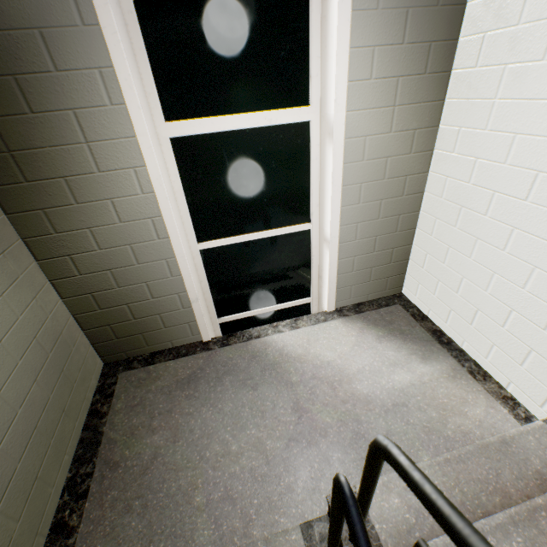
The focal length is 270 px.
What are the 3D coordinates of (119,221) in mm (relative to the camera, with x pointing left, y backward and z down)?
(1048, -1858, -351)

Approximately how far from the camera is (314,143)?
2057 millimetres

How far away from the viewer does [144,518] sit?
1523 millimetres

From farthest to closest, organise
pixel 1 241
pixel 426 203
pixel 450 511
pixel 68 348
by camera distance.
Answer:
pixel 426 203 → pixel 68 348 → pixel 1 241 → pixel 450 511

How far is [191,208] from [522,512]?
8.08 feet

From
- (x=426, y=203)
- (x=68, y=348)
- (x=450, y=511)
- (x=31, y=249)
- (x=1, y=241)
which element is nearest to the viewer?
(x=450, y=511)

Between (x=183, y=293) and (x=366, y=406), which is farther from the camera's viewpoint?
(x=183, y=293)

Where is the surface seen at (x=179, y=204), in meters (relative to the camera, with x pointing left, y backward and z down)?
(0.70, -2.05, -0.52)

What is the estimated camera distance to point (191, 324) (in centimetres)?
247

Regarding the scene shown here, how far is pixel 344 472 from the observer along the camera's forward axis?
1626 mm

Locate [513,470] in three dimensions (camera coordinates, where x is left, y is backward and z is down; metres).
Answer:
(-1.25, -1.42, 1.02)

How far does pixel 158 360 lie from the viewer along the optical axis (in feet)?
8.02

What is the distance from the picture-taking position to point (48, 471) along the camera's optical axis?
159 centimetres

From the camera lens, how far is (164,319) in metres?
2.37

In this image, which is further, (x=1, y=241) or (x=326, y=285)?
(x=326, y=285)

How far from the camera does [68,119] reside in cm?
151

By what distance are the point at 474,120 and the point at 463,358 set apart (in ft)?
5.72

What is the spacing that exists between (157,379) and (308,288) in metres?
1.62

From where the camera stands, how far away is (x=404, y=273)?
2.80m

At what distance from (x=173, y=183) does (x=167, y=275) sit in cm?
70

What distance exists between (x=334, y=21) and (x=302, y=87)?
0.38 metres

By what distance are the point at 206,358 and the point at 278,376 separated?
0.67 metres
